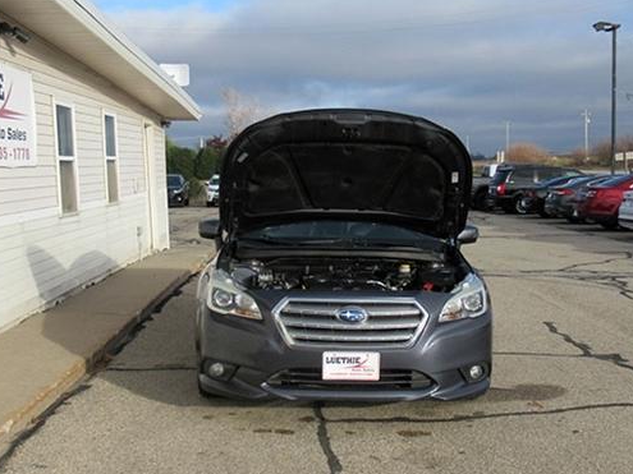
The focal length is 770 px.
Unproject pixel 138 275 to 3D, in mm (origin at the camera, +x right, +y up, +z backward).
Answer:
(-2728, -589, -11729)

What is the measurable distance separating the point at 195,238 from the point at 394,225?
13.7 meters

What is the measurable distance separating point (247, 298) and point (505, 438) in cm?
181

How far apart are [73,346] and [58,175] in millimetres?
3519

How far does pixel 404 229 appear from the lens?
651cm

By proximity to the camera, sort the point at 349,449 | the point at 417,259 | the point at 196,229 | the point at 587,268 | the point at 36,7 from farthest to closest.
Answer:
the point at 196,229, the point at 587,268, the point at 36,7, the point at 417,259, the point at 349,449

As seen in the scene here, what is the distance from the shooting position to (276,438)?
4724 millimetres

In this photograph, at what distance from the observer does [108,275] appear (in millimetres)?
11570

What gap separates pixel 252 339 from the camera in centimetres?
469

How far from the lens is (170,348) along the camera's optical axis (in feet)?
23.7

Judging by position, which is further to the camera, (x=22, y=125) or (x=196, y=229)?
(x=196, y=229)

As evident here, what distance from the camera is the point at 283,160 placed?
640 centimetres

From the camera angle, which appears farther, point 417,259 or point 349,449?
point 417,259

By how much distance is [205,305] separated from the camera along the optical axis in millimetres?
4971

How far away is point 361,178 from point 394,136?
61cm

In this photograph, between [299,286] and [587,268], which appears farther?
[587,268]

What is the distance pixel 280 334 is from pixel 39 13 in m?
5.15

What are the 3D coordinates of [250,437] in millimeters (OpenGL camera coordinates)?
(-412, -1243, -4738)

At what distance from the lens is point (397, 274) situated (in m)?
5.74

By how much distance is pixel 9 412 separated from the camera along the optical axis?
16.4ft

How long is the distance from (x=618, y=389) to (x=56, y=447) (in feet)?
13.2

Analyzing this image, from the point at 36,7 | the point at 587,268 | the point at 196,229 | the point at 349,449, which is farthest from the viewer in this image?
the point at 196,229

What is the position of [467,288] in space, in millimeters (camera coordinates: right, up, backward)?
(994, -337, -5054)
